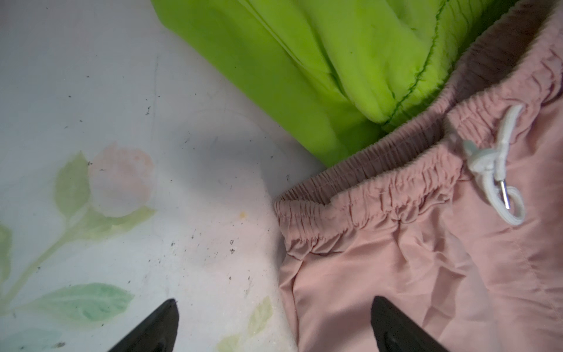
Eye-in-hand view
Claim one: the gathered waistband @ (365, 195) sits left of the white drawstring @ (499, 170). Claim two: the gathered waistband @ (365, 195) sits right of the white drawstring @ (499, 170). Which claim is false, the second claim or the first claim?
(A) the first claim
(B) the second claim
(B) the second claim
Cutting a strip off one side of this photo to lose the gathered waistband @ (365, 195) but keep the white drawstring @ (499, 170), which side should I cut, right or left?
(A) right
(B) left
(B) left
